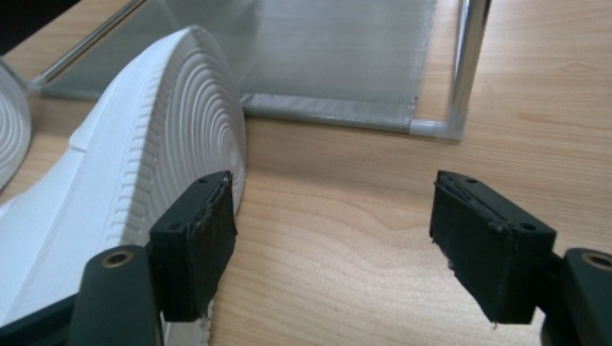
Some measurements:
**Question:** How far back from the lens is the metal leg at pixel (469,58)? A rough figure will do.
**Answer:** about 0.17 meters

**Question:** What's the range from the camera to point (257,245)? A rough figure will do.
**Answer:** about 0.20 meters

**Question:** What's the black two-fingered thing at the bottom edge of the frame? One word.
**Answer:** Gripper

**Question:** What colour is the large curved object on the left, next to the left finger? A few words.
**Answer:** White, slightly bluish

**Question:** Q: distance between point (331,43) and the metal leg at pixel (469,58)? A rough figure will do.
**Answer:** about 0.17 meters

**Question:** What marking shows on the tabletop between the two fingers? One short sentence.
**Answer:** It has a light brown wood grain with curved lines.

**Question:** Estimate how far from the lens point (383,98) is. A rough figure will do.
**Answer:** about 0.25 meters

